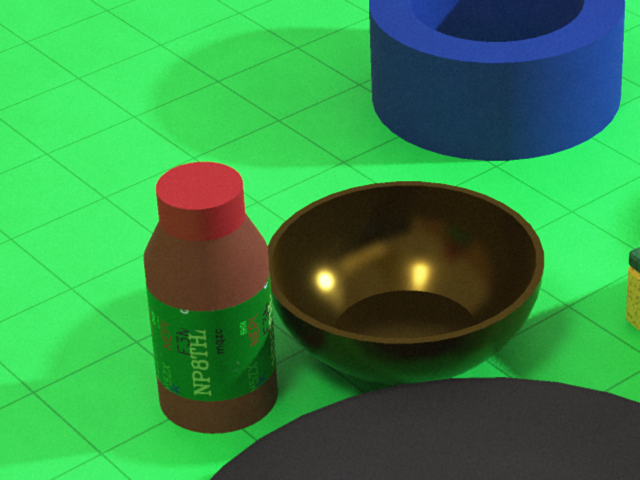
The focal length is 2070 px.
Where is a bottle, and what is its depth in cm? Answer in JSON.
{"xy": [210, 302], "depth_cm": 70.9}
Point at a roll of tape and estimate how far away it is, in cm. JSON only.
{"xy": [496, 79], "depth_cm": 86.0}
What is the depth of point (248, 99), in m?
0.934
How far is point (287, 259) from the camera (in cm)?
78.1
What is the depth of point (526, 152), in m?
0.881
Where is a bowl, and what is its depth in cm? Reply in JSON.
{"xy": [405, 279], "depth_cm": 80.3}
